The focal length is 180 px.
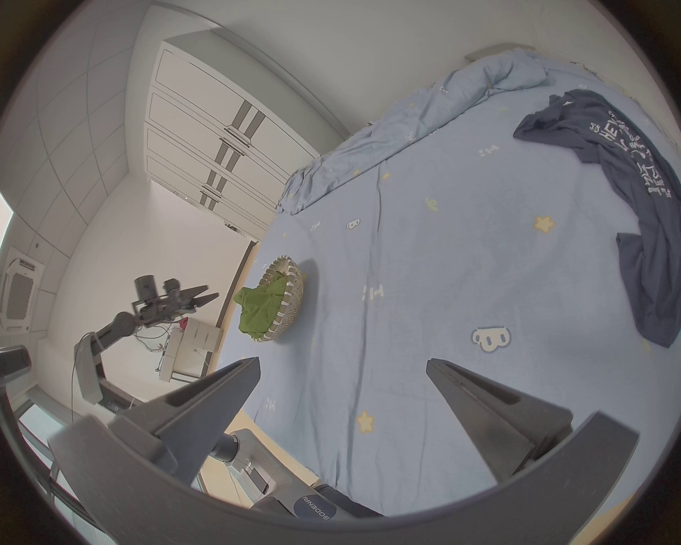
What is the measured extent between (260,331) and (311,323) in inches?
5.82

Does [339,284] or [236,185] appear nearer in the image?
[339,284]

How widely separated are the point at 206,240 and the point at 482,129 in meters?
3.939

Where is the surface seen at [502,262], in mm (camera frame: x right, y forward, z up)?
(246, 220, 15)

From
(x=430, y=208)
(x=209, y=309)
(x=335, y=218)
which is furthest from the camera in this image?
(x=209, y=309)

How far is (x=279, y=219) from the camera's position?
119.0 cm

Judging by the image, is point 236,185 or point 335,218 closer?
point 335,218

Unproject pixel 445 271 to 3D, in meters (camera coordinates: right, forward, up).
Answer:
(0.179, 0.284, 0.002)

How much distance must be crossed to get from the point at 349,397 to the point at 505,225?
0.402 meters

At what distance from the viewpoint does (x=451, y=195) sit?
336mm

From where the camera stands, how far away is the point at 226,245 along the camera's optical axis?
3263mm

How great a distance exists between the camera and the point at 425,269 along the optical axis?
312mm

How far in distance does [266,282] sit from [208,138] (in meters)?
1.409

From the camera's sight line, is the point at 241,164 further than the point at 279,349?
Yes

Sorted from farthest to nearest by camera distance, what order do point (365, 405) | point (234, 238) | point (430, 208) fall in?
point (234, 238) → point (430, 208) → point (365, 405)

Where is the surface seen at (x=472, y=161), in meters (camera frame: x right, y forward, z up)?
(0.308, 0.328, 0.257)

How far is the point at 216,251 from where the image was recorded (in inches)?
122.63

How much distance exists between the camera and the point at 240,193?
1.613m

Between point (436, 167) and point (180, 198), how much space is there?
4025 millimetres

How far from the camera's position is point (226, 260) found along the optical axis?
3257mm

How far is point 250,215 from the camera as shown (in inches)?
74.74

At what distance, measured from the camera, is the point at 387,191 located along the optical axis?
49.4cm

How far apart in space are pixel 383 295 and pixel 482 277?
18.0 cm
